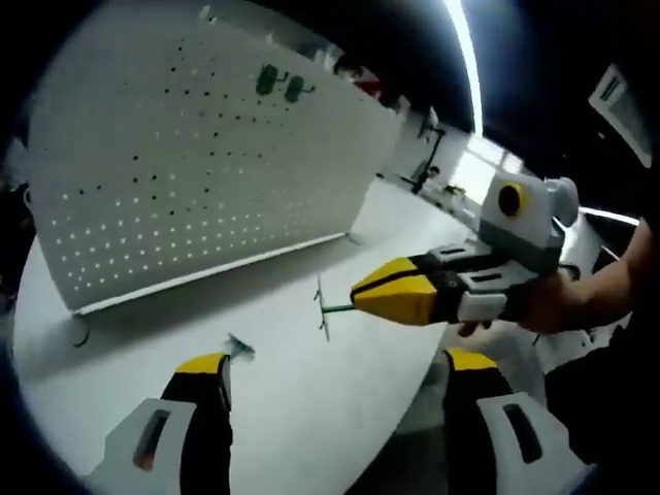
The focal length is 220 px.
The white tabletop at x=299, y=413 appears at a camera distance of 208 mm.
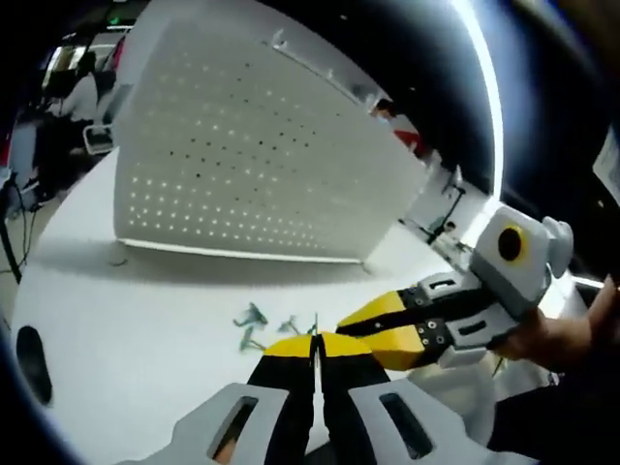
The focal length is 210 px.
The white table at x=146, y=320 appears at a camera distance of 193 mm.
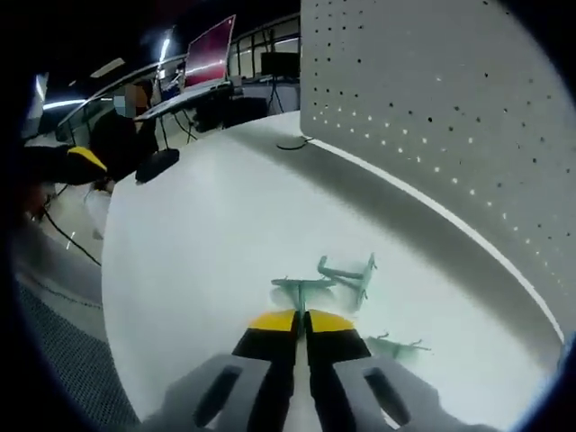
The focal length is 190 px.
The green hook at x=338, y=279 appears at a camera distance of 140 mm.
